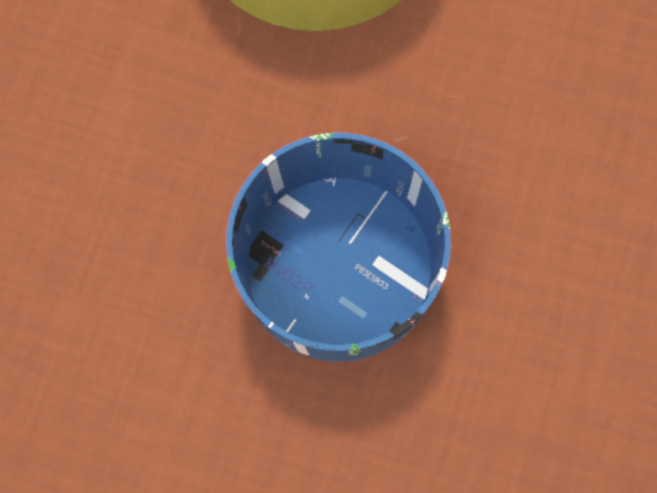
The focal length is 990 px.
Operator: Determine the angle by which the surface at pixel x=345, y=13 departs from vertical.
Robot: About 0°.
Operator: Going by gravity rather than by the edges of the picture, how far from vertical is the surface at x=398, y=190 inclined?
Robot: About 4°.
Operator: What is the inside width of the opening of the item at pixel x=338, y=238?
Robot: About 8 cm.
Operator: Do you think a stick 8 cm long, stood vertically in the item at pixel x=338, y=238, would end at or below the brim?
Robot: No.
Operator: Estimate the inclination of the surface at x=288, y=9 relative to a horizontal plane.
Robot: About 90°.
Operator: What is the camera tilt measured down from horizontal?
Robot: About 76°.
